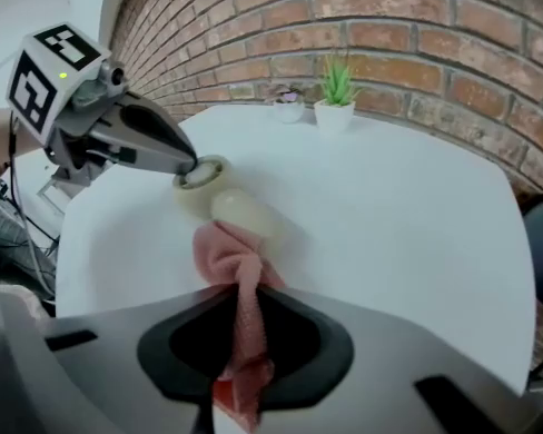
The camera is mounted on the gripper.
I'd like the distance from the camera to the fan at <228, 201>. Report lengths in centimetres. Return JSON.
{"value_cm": 13.8}

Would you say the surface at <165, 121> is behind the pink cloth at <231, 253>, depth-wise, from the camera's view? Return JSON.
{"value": true}

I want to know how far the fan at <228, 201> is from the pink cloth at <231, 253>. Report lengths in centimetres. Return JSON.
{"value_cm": 4.5}

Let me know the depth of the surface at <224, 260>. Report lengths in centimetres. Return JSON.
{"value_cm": 11.5}

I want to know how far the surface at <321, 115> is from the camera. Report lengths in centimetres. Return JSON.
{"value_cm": 24.0}

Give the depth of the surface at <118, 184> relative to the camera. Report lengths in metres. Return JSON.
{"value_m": 0.265}

